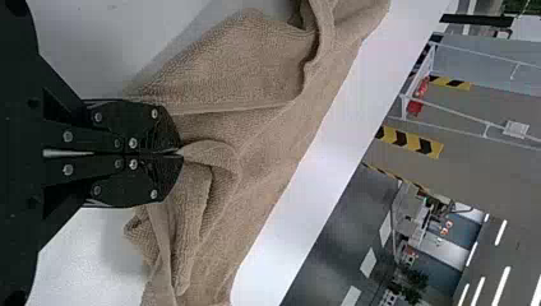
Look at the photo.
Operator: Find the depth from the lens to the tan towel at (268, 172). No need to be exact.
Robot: Around 0.3 m
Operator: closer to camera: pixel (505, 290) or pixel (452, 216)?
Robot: Pixel (505, 290)
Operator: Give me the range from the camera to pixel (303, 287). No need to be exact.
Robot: Around 3.4 m
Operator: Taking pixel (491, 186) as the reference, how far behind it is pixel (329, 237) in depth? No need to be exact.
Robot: Around 1.5 m
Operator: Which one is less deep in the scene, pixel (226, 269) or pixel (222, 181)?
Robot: Pixel (222, 181)
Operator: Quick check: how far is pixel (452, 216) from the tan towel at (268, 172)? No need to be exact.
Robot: Around 14.0 m
